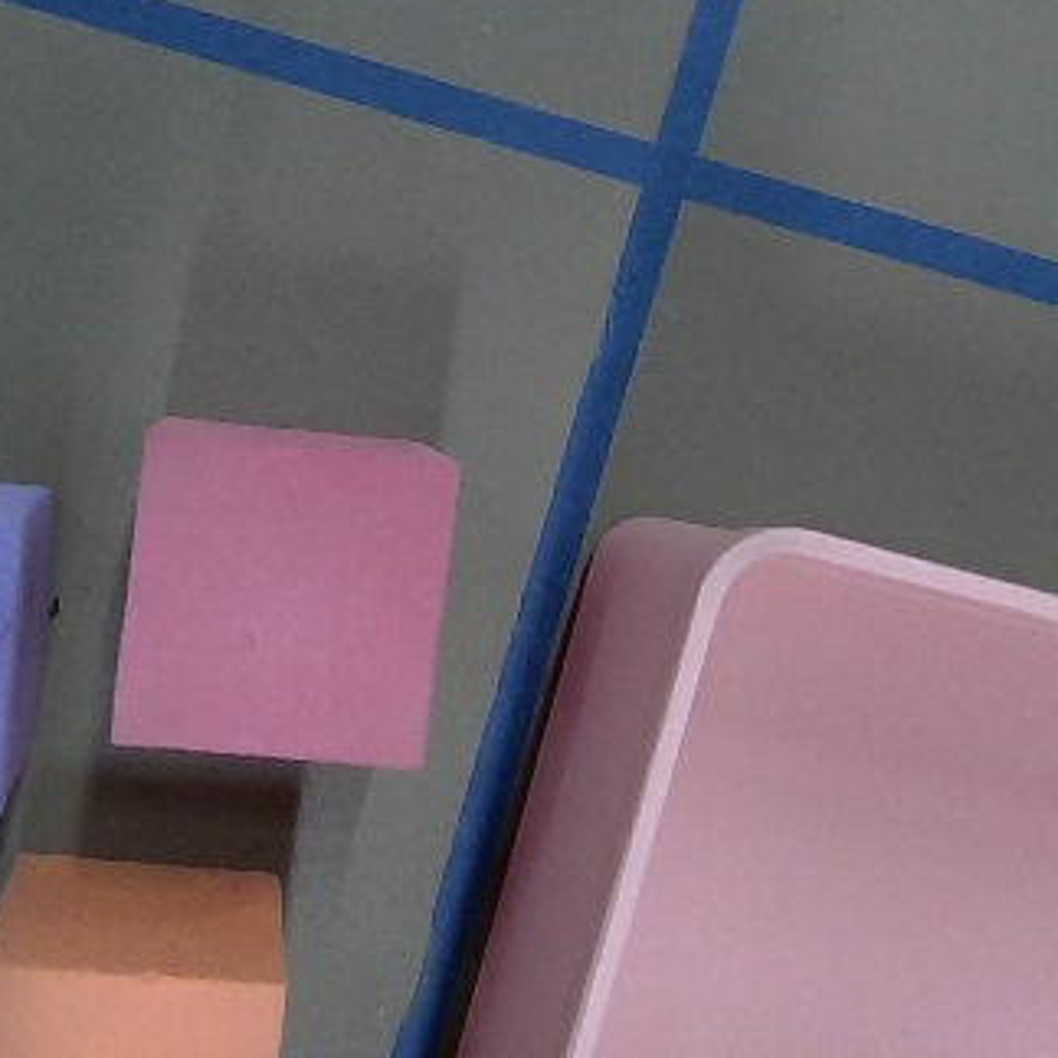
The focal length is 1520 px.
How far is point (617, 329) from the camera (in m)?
0.34
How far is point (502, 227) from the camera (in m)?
0.34
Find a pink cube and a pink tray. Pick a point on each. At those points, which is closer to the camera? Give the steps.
Pink cube: pixel (293, 545), depth ≈ 28.4 cm
Pink tray: pixel (938, 889), depth ≈ 35.3 cm
Comparison: 28.4 < 35.3
Closer to the camera: pink cube
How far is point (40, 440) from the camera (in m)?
0.34
